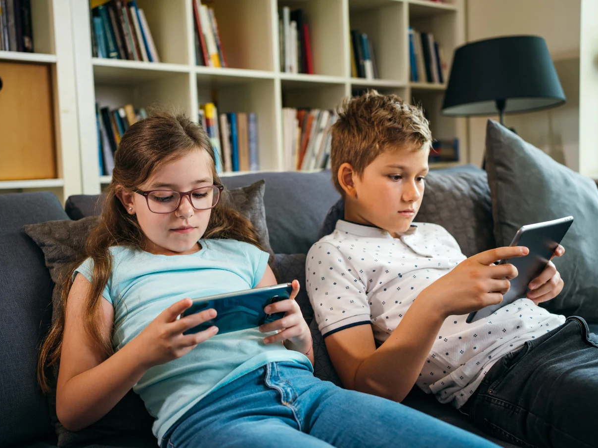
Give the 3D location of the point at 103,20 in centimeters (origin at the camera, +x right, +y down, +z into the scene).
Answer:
(-73, -76, 210)

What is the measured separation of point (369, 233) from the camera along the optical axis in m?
1.27

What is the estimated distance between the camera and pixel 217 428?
86cm

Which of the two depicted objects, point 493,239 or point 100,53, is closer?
point 493,239

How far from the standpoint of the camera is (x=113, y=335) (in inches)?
39.7

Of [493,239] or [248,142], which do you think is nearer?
[493,239]

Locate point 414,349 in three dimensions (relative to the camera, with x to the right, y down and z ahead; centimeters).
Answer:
(20, 22, 99)

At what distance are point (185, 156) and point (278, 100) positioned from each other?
1434mm

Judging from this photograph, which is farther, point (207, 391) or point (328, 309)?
point (328, 309)

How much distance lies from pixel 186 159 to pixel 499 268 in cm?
59

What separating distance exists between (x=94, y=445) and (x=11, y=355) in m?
0.21

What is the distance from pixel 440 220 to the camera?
60.8 inches

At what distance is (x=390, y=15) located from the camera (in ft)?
9.63

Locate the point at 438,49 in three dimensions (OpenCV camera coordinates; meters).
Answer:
(0.77, -0.97, 3.17)

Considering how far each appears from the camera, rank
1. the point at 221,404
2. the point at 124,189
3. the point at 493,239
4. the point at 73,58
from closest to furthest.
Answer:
the point at 221,404, the point at 124,189, the point at 493,239, the point at 73,58

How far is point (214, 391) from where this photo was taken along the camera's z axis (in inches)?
36.8

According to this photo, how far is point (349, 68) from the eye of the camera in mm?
2678

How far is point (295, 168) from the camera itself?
103 inches

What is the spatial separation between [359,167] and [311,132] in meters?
1.40

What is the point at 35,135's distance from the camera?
1.92 metres

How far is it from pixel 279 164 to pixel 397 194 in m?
1.32

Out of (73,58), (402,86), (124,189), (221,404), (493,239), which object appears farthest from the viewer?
(402,86)

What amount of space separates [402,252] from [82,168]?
4.13 feet
